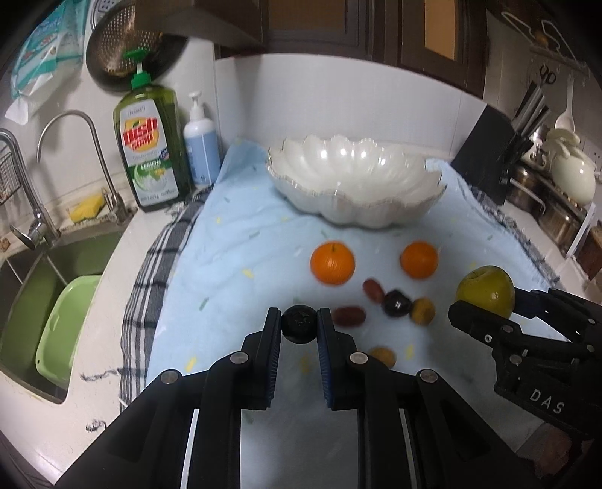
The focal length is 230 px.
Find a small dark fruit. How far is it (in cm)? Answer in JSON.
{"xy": [299, 323], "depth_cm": 11.7}
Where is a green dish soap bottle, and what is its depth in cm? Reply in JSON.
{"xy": [150, 146], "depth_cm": 27.7}
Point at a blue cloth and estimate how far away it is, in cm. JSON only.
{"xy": [240, 241], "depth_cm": 27.9}
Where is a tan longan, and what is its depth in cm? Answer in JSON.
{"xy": [422, 310], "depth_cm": 18.9}
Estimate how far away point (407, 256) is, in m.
0.236
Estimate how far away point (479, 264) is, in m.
0.252
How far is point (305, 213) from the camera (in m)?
0.323
